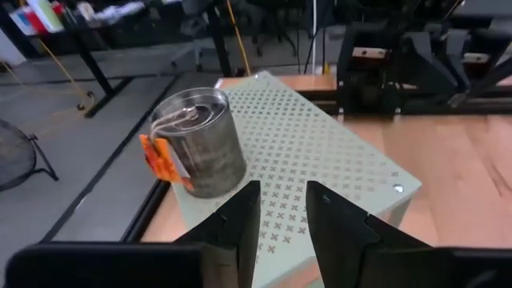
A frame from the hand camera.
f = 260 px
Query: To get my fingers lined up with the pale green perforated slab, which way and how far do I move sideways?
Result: 6.1 cm to the right.
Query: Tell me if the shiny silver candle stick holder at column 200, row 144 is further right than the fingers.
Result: No.
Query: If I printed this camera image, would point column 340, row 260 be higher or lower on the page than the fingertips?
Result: Lower.
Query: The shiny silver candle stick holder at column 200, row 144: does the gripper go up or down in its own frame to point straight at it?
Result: Down.
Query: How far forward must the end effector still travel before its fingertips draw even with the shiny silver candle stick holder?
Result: 12.0 cm.
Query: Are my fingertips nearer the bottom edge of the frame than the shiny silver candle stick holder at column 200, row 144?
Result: Yes.
